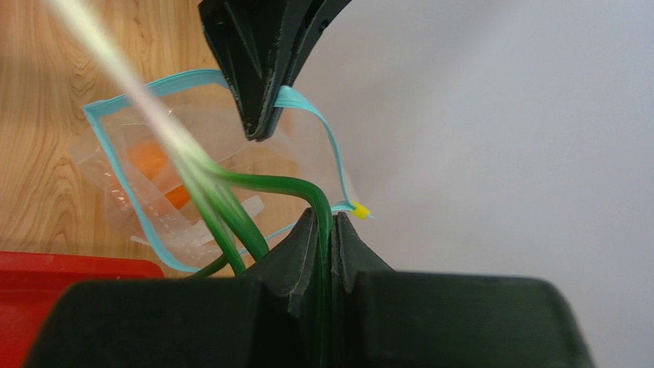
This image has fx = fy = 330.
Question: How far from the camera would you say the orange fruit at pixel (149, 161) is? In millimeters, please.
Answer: Close to 370 millimeters.

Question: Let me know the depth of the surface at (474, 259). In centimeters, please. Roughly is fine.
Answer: Estimated at 37 centimeters.

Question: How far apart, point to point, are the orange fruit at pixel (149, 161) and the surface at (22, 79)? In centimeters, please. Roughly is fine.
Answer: Somewhere around 14 centimeters.

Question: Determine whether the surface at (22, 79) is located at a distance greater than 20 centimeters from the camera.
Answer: Yes.

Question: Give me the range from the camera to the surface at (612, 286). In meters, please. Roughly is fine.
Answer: 0.29 meters.

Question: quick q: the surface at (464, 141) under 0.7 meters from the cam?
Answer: Yes.

